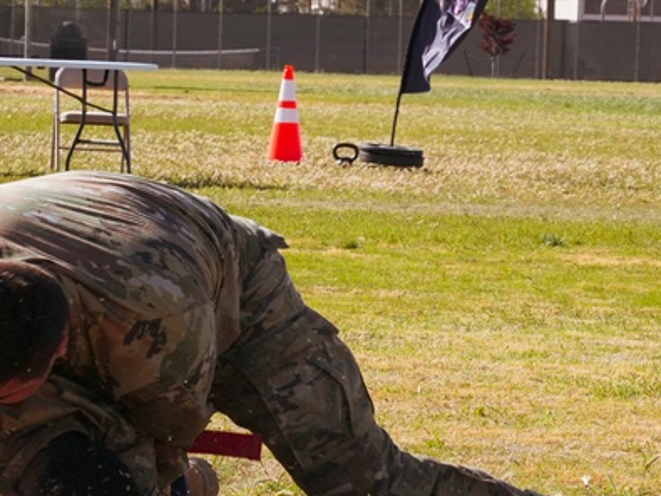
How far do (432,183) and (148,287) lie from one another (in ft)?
43.9

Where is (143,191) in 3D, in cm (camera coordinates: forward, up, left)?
(510, 13, 43)

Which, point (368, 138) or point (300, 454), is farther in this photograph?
point (368, 138)

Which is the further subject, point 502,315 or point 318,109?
point 318,109

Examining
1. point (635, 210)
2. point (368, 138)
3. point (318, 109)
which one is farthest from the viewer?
point (318, 109)

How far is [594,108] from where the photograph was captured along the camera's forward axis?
33.8 meters

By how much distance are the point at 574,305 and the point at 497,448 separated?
155 inches

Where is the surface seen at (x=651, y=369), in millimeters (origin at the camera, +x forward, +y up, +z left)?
(8956, -496, -1312)

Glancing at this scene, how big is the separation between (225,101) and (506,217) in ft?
51.5

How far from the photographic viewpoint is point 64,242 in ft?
15.8

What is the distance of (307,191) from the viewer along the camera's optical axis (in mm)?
16903

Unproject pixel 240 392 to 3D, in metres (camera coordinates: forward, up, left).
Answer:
(5.26, -0.34, 0.21)

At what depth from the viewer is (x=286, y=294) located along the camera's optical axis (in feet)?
17.4

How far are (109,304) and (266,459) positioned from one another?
100.0 inches

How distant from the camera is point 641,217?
52.7 feet

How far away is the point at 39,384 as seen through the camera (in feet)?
15.2

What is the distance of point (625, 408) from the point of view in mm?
8009

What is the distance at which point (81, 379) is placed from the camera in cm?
492

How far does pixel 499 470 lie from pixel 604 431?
804mm

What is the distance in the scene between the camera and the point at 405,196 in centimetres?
1696

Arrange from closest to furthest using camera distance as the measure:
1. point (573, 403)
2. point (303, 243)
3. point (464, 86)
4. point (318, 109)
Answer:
point (573, 403) → point (303, 243) → point (318, 109) → point (464, 86)

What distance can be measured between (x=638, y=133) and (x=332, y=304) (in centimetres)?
1614

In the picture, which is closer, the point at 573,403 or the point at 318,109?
the point at 573,403
